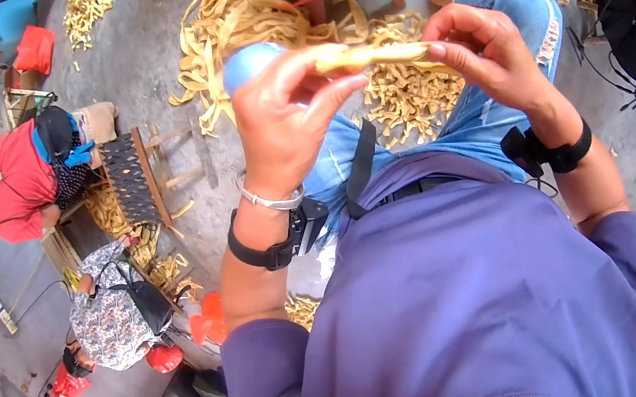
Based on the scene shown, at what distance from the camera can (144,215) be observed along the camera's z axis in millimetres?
818

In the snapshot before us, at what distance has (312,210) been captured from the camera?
0.960 feet

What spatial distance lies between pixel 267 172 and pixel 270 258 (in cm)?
10.3

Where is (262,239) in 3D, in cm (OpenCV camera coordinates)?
(-5.0, 3.7, 24.1)

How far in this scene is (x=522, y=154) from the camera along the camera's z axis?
0.235m

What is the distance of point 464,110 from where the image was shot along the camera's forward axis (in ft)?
1.236

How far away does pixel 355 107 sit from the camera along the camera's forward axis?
0.769m

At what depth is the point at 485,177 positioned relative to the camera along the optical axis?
0.318m

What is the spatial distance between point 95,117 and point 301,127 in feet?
3.790

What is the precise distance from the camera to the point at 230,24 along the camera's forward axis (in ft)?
2.100

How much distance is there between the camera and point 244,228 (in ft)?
0.773

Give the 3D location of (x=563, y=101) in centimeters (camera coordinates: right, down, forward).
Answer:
(21.8, -8.1, 15.8)

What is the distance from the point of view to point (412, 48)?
7.05 inches

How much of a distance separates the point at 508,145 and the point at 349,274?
0.218 metres

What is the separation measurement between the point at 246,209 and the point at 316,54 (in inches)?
5.31

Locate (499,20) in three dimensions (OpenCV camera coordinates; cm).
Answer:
(13.1, -12.8, 13.4)
